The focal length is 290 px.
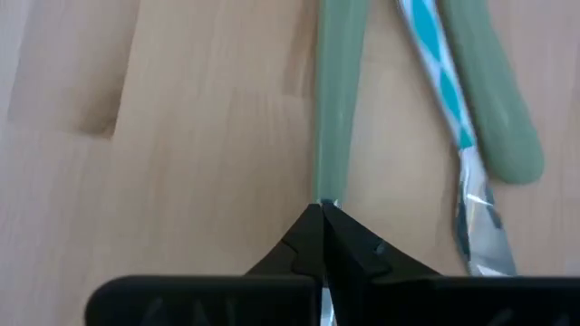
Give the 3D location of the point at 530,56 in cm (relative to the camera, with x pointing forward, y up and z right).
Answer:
(12.0, 4.5, 10.0)

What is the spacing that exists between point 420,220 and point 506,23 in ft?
0.296

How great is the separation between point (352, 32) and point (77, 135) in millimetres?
125

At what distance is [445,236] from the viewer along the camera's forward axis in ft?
0.388

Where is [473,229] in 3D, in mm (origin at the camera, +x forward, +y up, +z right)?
(114, -26, 72)

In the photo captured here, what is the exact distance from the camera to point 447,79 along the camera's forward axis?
11.1 centimetres

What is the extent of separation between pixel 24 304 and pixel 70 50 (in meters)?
0.113

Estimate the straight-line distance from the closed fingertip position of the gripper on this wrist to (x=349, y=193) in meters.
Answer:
0.016

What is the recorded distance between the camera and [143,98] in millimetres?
126

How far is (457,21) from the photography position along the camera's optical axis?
0.116 metres

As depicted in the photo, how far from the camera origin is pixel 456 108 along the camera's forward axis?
0.111 meters

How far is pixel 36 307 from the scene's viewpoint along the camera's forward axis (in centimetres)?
12.6

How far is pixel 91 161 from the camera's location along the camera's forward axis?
0.126m

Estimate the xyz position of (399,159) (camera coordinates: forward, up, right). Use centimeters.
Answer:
(11.8, 0.2, 4.4)

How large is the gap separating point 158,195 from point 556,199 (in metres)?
0.166

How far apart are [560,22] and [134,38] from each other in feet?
0.590

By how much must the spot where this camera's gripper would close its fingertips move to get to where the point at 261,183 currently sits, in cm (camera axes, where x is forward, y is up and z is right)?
(1.4, 1.1, -2.3)

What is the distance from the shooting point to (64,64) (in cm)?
12.8

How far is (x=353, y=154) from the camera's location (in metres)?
0.118

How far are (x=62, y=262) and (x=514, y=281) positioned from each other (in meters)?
0.158

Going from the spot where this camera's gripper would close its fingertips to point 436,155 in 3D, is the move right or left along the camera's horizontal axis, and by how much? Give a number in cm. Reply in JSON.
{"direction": "right", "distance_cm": 4.8}

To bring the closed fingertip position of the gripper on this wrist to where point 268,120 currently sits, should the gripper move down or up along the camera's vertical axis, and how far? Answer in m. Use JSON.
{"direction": "up", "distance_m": 0.037}
